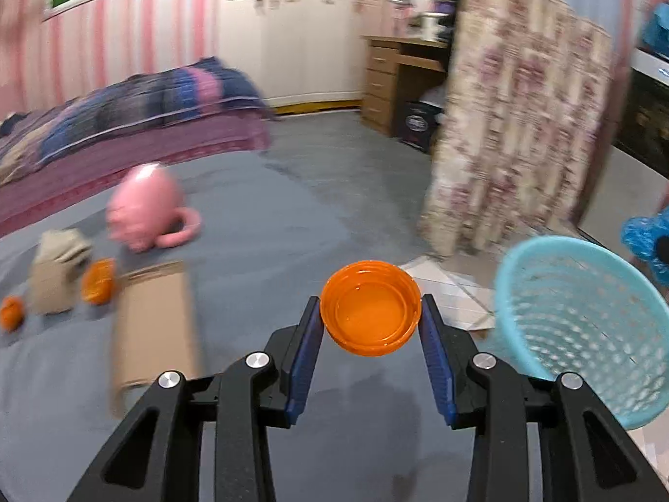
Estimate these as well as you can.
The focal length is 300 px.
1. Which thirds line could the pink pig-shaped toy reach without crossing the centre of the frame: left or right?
Left.
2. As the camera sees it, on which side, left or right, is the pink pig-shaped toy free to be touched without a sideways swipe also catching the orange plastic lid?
Left.
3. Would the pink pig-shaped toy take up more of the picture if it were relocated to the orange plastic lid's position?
Yes.
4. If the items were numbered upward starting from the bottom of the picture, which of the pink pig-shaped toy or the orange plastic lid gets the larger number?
The pink pig-shaped toy.
